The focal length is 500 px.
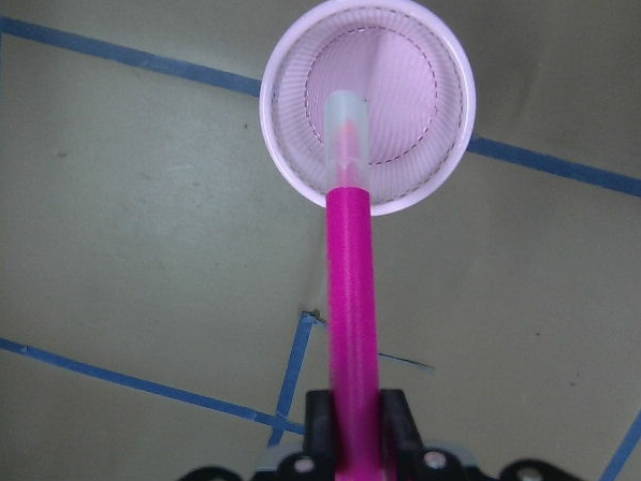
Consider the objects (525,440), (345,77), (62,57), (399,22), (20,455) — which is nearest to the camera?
(399,22)

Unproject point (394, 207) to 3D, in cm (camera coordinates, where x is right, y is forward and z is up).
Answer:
(3.2, 21.9, 1.4)

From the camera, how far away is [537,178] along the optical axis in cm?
30.3

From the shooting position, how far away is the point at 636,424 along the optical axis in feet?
1.15

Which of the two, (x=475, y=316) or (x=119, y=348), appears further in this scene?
(x=119, y=348)

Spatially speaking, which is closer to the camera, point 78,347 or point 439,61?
point 439,61

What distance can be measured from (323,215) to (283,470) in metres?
0.23

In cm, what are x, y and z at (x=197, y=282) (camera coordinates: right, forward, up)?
(-8.8, 35.4, -3.0)

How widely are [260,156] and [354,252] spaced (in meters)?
0.17

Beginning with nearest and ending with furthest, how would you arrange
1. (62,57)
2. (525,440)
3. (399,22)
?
(399,22)
(62,57)
(525,440)

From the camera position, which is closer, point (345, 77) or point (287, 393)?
point (345, 77)

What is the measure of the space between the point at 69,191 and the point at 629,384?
407 millimetres

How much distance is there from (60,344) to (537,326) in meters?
0.35

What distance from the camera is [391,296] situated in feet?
1.12

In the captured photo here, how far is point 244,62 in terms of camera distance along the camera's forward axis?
30.1cm

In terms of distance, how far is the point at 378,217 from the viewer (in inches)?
12.71

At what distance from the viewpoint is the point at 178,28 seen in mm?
299

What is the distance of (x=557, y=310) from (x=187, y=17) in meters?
0.30

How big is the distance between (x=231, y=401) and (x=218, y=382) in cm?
1.8

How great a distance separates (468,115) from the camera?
0.20 metres

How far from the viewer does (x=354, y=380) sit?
0.485ft

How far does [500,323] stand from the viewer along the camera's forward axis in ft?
1.11

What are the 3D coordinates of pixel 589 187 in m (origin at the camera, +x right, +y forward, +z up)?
(0.163, 0.302, 0.032)
